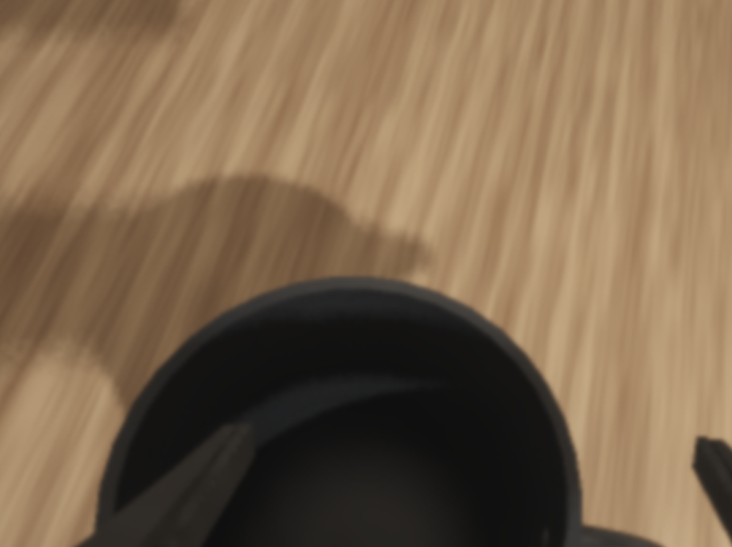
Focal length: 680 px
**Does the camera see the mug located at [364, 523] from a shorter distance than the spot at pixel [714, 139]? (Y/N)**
Y

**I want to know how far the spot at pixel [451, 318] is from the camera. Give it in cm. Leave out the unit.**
15.0

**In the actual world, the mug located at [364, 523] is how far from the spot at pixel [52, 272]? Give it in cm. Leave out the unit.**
14.5

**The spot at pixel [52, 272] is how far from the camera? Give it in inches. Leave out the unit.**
10.6

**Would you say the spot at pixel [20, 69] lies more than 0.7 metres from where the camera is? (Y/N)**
N

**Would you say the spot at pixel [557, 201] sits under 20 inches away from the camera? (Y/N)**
Y

